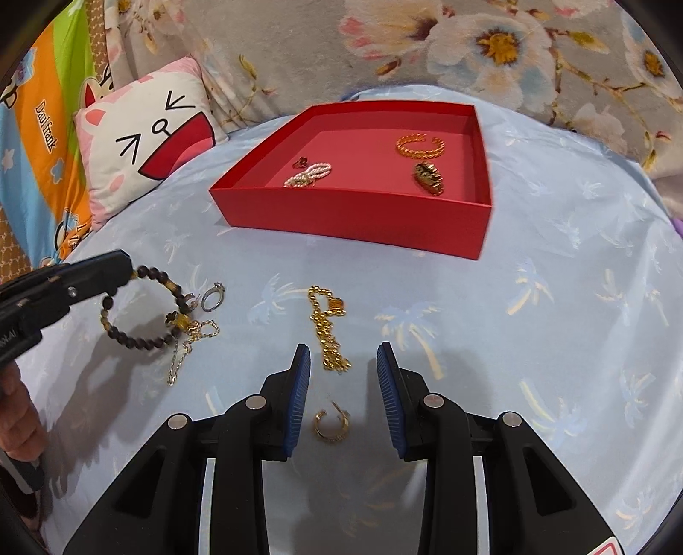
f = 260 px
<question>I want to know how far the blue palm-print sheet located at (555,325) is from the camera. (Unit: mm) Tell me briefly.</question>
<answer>Roughly 129 millimeters from the viewpoint.</answer>
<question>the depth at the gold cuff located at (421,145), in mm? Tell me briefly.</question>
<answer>289 millimeters or so.</answer>
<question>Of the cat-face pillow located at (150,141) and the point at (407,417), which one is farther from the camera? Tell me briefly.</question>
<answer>The cat-face pillow located at (150,141), by depth.</answer>
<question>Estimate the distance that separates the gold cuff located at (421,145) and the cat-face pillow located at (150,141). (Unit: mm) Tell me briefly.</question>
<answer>Looks like 517 millimeters.</answer>
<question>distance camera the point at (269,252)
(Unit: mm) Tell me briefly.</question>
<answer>215 millimeters or so.</answer>
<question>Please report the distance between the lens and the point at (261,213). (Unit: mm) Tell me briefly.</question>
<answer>Approximately 221 millimeters.</answer>
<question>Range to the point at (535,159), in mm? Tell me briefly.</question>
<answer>Roughly 240 millimeters.</answer>
